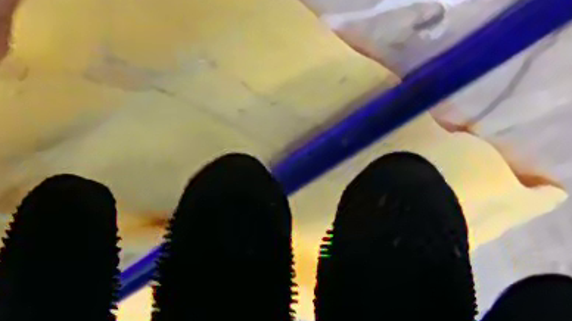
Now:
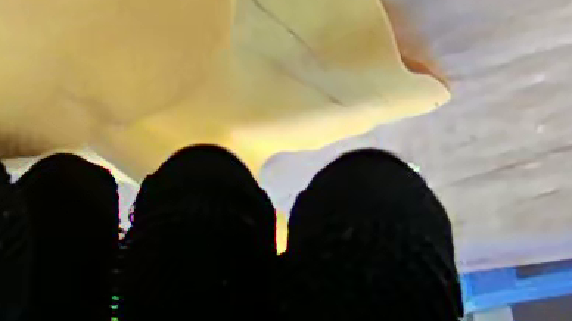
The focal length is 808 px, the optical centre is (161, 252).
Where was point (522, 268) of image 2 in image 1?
out of view
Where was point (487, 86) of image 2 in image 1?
out of view
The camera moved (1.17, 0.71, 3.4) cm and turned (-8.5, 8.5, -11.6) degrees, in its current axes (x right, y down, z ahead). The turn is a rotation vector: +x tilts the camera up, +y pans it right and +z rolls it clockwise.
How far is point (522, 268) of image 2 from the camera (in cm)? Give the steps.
Same point in image 1: out of view, so can't triangulate
Estimated depth: about 42.7 cm
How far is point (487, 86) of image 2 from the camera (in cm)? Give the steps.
Same point in image 1: out of view, so can't triangulate
Estimated depth: about 17.7 cm
